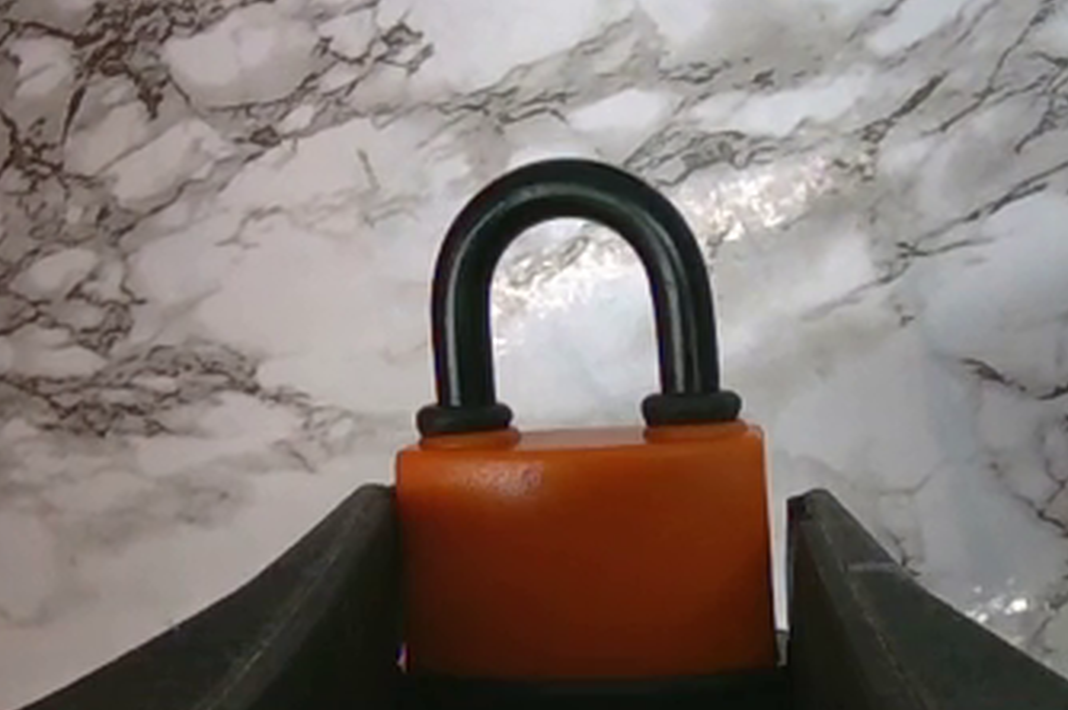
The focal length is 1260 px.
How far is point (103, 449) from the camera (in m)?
0.320
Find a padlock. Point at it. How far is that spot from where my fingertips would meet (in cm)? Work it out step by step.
Where the fingertips would meet: at (600, 515), depth ≈ 14.9 cm
Padlock: at (593, 654), depth ≈ 13.5 cm
Forward = object depth - fingertip depth = 13.5 - 14.9 = -1.4 cm
Right of the fingertips ≈ 0.0 cm
Down from the fingertips ≈ 1.3 cm
Total distance = √(forward² + right² + down²) = √((-1.4)² + 0.0² + 1.3²) = 1.9 cm
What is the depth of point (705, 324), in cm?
13.9
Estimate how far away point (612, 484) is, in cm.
13.4
